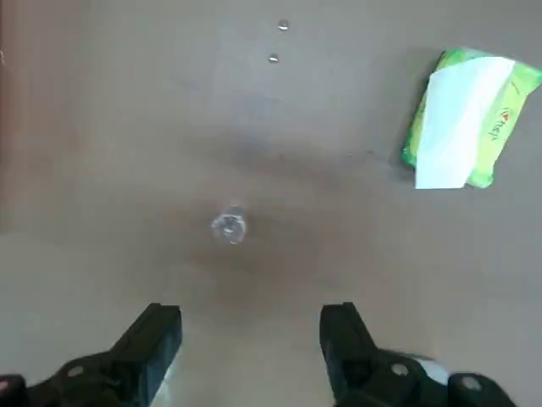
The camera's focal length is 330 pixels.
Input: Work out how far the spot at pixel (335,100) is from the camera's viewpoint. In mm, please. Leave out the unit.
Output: 398
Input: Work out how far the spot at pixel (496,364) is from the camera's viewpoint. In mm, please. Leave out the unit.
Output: 501
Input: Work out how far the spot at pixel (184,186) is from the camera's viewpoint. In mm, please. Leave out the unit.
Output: 433
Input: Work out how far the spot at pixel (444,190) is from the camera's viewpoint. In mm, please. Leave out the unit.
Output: 426
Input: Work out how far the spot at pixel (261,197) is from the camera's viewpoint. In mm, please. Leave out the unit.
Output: 434
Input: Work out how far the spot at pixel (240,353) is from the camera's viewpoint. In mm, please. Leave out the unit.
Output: 506
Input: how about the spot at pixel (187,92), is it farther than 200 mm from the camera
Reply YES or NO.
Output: YES
